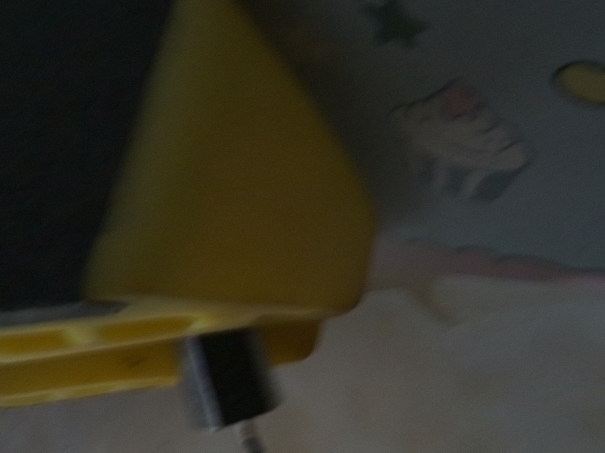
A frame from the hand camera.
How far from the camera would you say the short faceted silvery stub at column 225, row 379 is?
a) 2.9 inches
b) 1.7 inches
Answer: a) 2.9 inches
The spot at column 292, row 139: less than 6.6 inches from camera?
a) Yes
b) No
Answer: a) Yes
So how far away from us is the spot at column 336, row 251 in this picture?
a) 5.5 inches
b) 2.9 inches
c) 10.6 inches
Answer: b) 2.9 inches
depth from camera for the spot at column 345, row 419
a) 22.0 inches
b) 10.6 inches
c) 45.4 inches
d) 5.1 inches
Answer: d) 5.1 inches
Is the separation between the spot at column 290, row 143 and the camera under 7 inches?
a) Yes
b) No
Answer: a) Yes
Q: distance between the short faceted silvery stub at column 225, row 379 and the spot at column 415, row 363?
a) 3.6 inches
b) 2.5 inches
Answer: b) 2.5 inches
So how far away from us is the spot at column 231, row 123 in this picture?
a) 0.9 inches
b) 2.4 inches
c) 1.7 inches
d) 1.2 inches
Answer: b) 2.4 inches
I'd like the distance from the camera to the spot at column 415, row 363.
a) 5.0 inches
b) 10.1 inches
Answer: a) 5.0 inches
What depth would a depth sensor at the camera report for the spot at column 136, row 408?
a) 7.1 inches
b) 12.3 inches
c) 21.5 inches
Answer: a) 7.1 inches
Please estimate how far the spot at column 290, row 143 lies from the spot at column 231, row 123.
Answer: 0.3 inches
